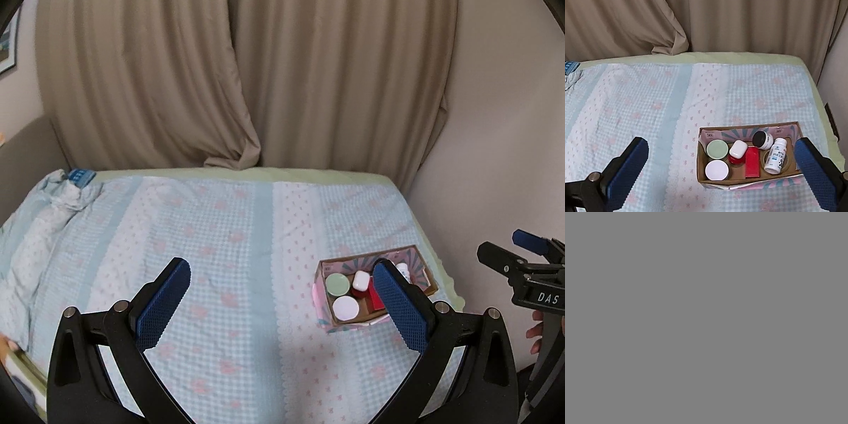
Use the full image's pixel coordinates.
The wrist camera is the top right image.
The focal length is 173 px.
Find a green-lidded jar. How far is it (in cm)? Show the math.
Pixel: (717, 148)
Opposite edges: (707, 145), (727, 154)
Span in the image = sqrt((727 - 707)^2 + (154 - 145)^2) = 22 px
Actual span ≈ 6.7 cm
Depth = focal length * actual span / span in the image = 173 * 6.7 / 22 = 52.7 cm
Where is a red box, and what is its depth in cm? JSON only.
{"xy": [753, 166], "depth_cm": 47.0}
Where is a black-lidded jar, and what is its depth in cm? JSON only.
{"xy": [762, 139], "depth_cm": 49.2}
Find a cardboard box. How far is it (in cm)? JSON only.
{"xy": [749, 181], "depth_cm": 39.3}
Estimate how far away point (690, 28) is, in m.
0.904
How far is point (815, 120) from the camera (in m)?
0.594
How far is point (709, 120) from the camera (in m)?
0.637
